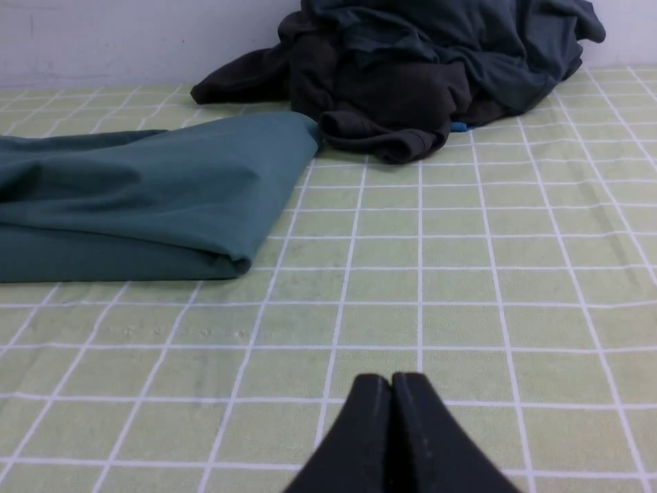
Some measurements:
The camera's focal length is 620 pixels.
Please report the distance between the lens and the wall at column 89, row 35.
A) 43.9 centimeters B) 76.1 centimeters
B
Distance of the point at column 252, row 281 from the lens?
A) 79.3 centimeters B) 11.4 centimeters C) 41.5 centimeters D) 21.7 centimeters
C
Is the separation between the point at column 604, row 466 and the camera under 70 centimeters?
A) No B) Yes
B
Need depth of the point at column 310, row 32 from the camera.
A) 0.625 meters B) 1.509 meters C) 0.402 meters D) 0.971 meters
A
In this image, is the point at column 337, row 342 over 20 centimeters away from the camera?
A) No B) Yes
B
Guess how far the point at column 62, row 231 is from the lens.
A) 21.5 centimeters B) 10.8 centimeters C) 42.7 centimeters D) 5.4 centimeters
C
